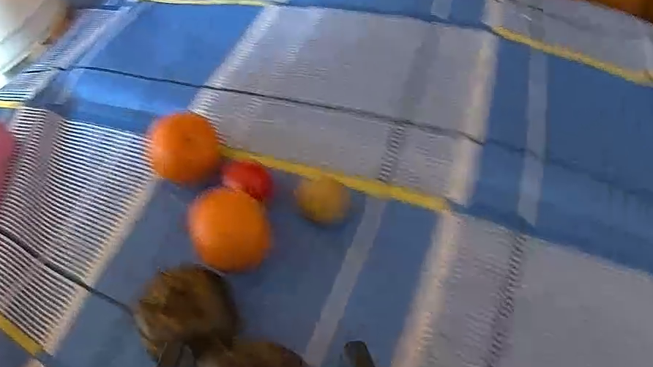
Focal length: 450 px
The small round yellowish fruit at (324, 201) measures 26 millimetres across.
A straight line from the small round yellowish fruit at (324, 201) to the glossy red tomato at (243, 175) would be 44 millimetres long.
